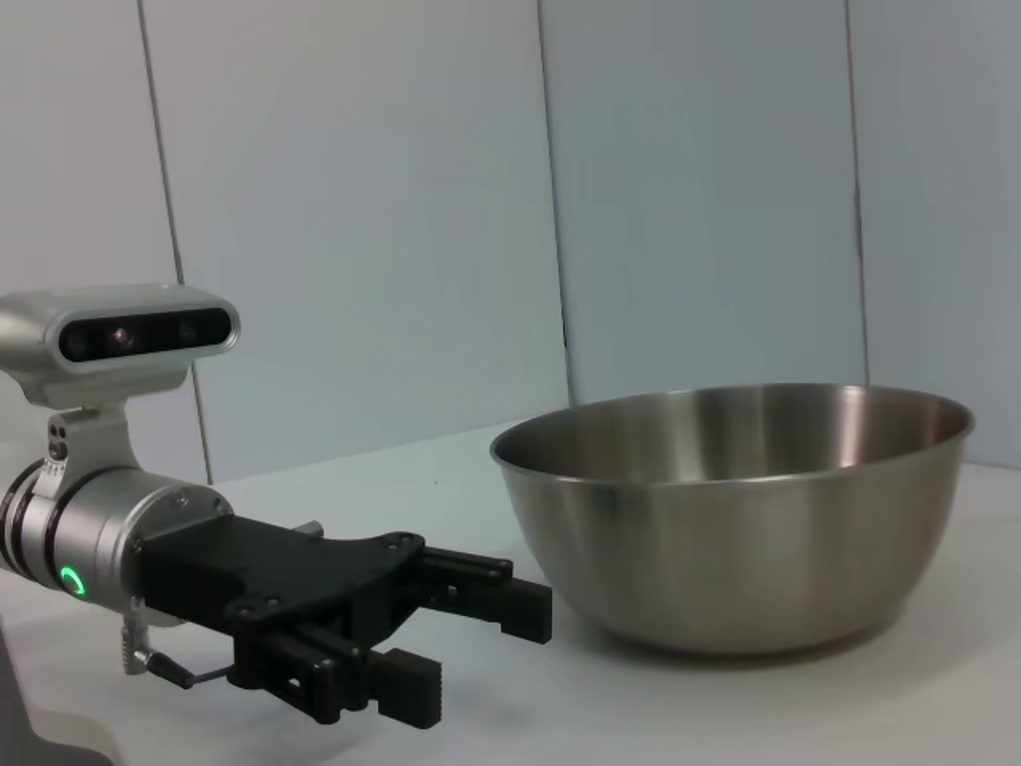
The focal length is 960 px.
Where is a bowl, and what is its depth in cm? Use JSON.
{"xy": [750, 519], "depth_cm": 36.1}
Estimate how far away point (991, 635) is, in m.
0.416
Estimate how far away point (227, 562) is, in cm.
33.5
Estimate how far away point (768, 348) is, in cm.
83.4
